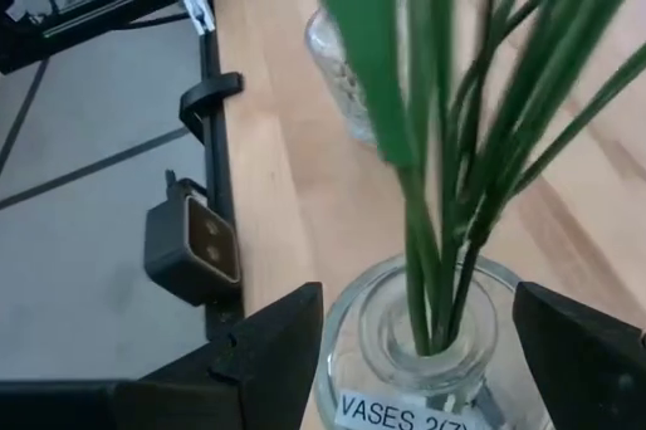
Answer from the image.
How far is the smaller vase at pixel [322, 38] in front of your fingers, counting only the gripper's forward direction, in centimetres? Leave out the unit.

15.4

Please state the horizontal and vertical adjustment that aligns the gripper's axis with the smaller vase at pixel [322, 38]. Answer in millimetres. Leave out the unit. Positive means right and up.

-42, 75

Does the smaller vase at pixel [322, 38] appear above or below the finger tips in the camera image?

above

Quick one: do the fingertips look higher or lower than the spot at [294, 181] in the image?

lower

